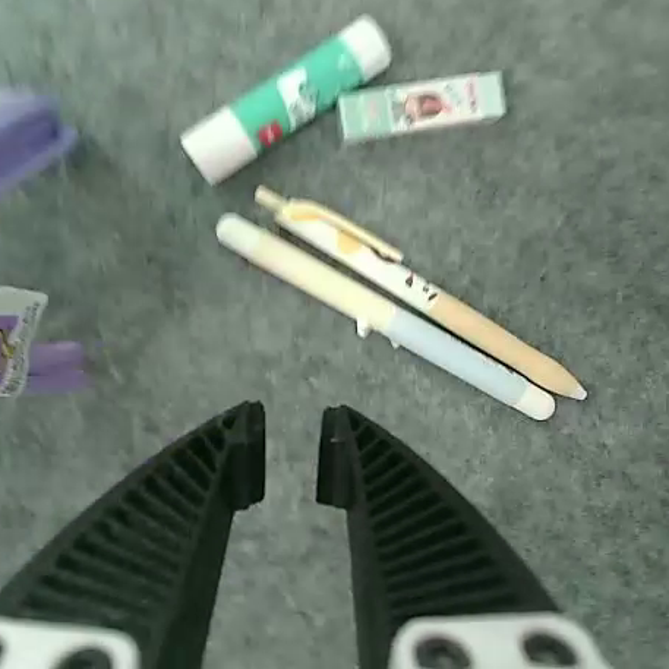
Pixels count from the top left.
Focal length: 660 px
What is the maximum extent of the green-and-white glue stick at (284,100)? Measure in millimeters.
It comes to about 86 millimeters.
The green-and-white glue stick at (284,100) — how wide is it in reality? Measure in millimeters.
That'd be about 21 millimeters.
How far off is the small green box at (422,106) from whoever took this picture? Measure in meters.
The small green box at (422,106) sits about 0.247 meters away.
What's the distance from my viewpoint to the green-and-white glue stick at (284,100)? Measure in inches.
Its depth is about 9.5 inches.
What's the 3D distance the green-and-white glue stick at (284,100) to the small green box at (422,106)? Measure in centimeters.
I'd say 5.1 centimeters.
